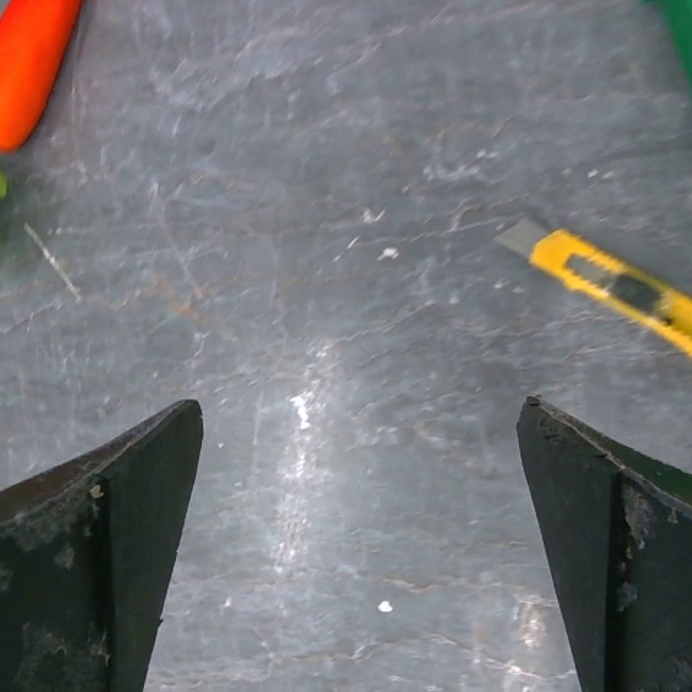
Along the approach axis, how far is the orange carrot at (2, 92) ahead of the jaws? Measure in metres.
0.264 metres
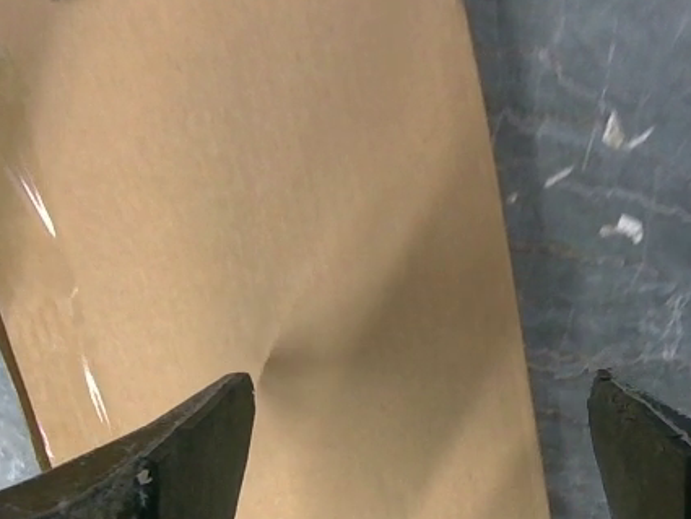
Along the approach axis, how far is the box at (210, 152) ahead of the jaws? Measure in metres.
0.040 metres
